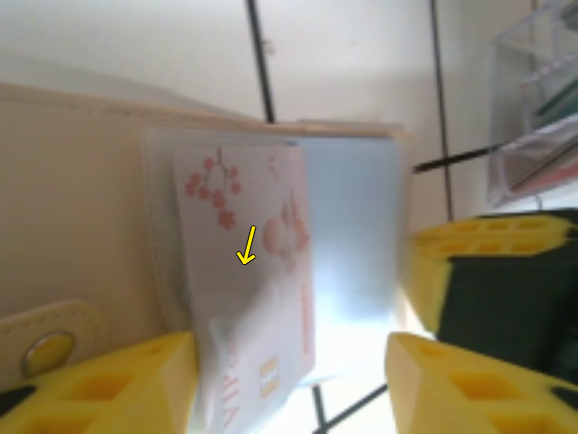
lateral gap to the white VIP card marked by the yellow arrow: left 1.5 cm
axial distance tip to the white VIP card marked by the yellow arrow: 2.3 cm
